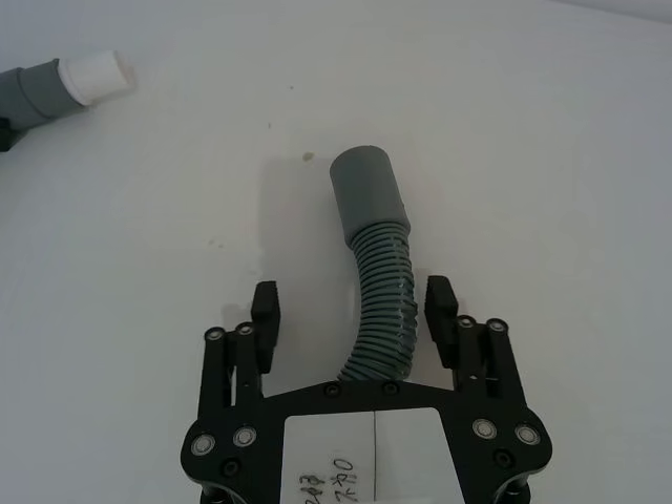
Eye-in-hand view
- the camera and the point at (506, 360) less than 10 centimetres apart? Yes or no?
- No
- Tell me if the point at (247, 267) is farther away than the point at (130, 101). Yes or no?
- No
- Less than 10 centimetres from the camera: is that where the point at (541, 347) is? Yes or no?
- No
